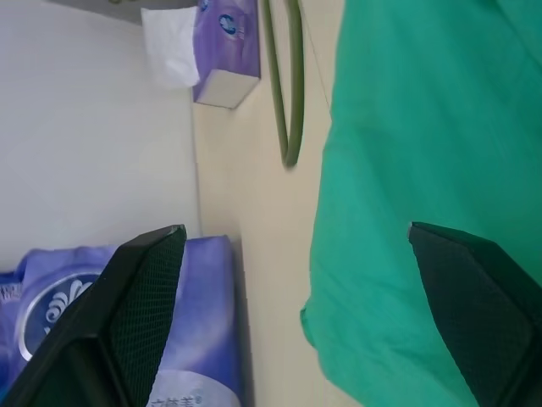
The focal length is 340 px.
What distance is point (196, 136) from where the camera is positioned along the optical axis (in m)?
0.67

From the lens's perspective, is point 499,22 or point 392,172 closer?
point 499,22

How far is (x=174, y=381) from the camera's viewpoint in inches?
14.61

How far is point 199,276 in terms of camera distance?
400 millimetres

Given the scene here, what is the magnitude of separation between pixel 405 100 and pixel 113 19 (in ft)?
2.52

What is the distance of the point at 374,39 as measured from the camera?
0.20 m

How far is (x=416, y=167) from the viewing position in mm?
173

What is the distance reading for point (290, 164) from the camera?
0.32 meters

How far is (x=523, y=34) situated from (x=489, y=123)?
1.30 inches

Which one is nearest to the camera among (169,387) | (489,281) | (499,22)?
(489,281)

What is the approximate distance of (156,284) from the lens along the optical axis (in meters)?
0.08

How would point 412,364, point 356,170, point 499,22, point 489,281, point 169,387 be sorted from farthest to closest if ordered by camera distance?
point 169,387 → point 356,170 → point 412,364 → point 499,22 → point 489,281

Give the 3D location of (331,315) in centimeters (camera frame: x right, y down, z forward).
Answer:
(4.5, 8.0, 24.2)

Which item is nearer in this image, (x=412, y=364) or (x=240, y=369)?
(x=412, y=364)

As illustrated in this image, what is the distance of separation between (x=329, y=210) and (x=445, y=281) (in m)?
0.16

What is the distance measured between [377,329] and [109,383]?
171 millimetres

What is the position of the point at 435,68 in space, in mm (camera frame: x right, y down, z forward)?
(81, -67, 160)

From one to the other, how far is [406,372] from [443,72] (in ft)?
0.50

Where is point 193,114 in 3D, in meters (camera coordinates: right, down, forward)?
(-0.158, -0.191, 0.699)

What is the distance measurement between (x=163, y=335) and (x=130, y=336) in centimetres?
1.9

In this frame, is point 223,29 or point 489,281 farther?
point 223,29

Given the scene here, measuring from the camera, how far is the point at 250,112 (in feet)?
1.42

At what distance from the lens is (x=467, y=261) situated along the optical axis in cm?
7.4
